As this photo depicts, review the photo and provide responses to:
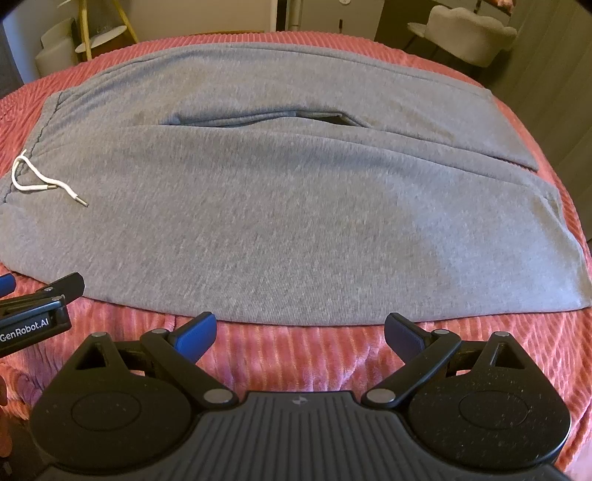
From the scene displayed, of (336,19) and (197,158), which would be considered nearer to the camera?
(197,158)

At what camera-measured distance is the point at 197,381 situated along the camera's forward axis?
63 mm

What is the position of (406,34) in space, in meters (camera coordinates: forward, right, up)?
(1.110, 0.601, 1.210)

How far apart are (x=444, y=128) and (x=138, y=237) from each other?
45.5 centimetres

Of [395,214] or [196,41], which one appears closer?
[395,214]

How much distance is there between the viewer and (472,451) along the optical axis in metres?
0.035

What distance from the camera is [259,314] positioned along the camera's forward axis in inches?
8.52

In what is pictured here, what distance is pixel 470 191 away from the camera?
0.311 metres

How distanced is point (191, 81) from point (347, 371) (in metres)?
0.469

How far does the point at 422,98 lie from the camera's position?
0.418 metres

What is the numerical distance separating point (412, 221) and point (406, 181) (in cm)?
5.6

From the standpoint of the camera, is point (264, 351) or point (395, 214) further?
point (395, 214)

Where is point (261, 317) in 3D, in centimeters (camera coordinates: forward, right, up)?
(21.6, -2.9, -5.3)

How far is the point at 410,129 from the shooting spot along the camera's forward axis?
14.06 inches

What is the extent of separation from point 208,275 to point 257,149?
0.142 m

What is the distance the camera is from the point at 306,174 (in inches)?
11.01

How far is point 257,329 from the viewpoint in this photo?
0.222 meters

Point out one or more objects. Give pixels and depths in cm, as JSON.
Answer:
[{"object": "bedspread", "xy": [296, 363], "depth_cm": 21.3}, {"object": "pants", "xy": [296, 222], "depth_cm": 25.8}]
